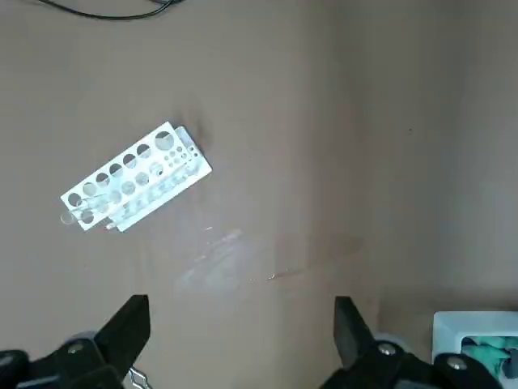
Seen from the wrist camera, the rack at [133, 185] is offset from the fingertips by 20.1 cm left.
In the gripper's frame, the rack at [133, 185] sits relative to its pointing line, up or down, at 2.7 cm up.
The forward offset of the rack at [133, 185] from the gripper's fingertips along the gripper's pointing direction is 35.1 cm.
